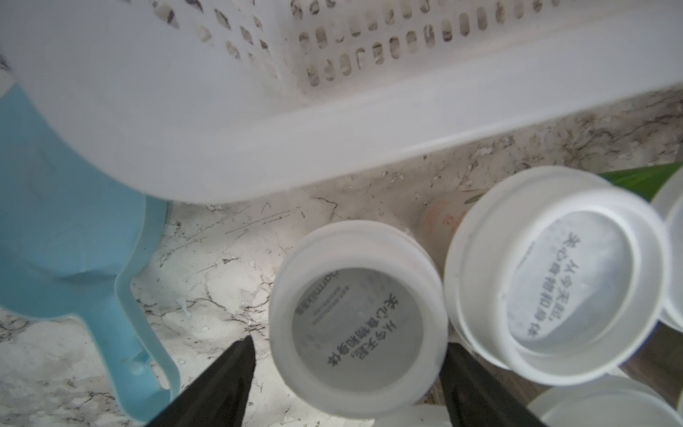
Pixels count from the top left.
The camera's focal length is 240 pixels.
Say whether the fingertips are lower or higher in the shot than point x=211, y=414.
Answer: Higher.
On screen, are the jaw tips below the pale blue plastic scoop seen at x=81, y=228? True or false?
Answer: True.
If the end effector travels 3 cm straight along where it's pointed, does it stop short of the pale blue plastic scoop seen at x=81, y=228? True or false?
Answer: True.
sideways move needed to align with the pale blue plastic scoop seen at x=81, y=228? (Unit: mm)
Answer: Left by 174 mm.
